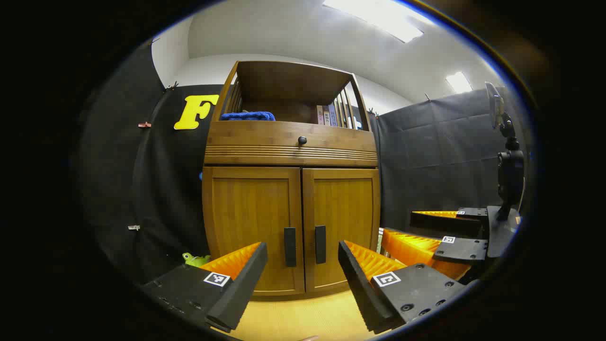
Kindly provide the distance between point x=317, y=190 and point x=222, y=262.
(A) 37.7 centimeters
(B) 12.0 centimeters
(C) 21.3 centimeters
(A)
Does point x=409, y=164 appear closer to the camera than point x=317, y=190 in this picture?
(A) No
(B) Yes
(A)
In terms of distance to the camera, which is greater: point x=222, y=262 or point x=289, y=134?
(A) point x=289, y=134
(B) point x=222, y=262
(A)
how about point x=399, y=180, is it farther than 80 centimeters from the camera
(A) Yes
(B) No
(A)
